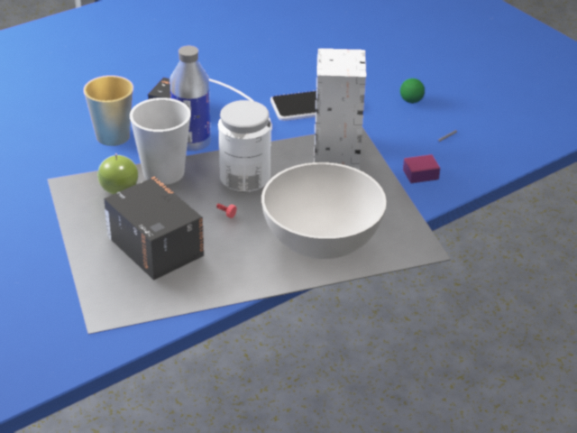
The bottle at x=193, y=96 sits 174 cm from the camera.
Between the point at x=297, y=44 and the jar at x=244, y=146, the one closer to the camera is the jar at x=244, y=146.
Along the camera's viewing axis, the box at x=154, y=227 is 153 cm out.
The camera depth at the cup at x=161, y=144 is 167 cm.
Seen from the camera, the point at x=527, y=105 lies further off than the point at x=241, y=249 by about 31 cm.
Seen from the camera, the point at x=461, y=181 lies at a depth of 175 cm.
The picture puts the point at x=108, y=35 at a depth of 209 cm.
In camera coordinates, the point at x=131, y=234 has a depth of 156 cm.
